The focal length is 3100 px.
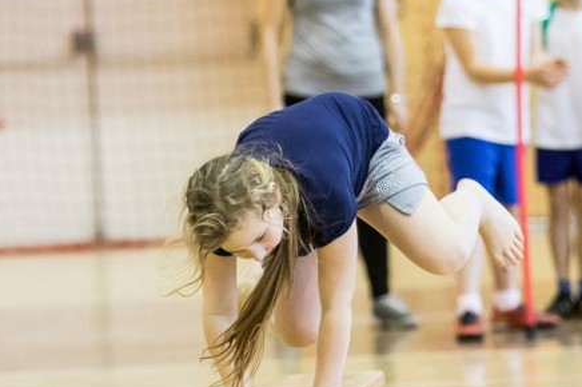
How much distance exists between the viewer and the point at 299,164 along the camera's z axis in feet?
21.6

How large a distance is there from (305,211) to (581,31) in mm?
6564

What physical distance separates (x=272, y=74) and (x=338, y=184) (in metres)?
6.24

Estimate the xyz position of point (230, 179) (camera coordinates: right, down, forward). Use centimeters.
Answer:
(-12, -3, 608)

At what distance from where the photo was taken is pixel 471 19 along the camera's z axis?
39.9 feet

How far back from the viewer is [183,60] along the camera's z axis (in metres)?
22.6

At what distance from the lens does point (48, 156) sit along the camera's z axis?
74.8 feet

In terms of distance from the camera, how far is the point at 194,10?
22437 millimetres

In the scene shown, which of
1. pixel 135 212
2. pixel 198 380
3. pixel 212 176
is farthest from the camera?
pixel 135 212

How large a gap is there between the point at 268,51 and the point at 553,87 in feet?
5.35

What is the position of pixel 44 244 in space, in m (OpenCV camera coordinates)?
(-1.81, 0.38, 22.82)

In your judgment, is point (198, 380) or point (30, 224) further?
point (30, 224)

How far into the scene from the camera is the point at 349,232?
6729 millimetres

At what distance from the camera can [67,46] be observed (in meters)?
22.6

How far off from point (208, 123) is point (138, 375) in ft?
36.2

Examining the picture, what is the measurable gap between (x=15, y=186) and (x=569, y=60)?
10.5 m

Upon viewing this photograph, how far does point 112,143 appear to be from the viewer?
22.7 m

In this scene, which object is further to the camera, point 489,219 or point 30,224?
point 30,224

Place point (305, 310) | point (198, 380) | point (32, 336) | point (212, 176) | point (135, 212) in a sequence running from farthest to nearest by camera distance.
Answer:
1. point (135, 212)
2. point (32, 336)
3. point (198, 380)
4. point (305, 310)
5. point (212, 176)

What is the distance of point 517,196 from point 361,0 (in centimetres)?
109

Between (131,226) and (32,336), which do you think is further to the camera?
(131,226)

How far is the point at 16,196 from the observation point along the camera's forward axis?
75.1 ft

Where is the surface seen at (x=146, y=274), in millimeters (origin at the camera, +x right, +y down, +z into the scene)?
(-880, 491, 18830)
